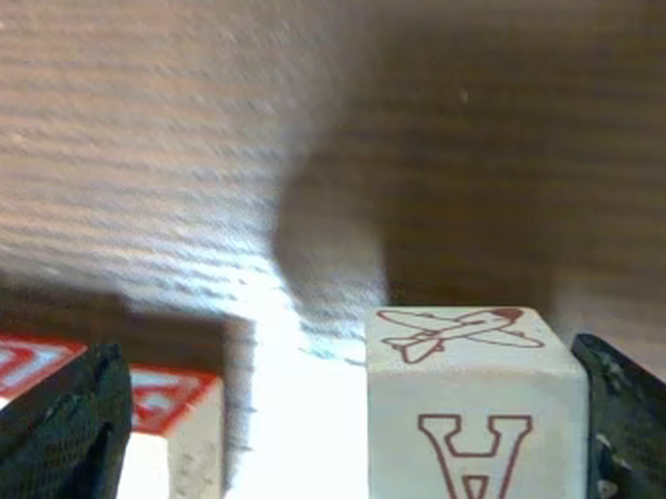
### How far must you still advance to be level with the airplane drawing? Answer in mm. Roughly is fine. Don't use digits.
twelve millimetres

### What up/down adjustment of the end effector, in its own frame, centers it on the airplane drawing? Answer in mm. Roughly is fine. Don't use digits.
up: three millimetres

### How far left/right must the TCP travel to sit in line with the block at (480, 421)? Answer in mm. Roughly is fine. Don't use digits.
right: twenty millimetres

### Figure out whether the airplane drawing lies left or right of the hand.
right

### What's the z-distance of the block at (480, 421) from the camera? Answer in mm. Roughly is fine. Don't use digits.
eighty-five millimetres

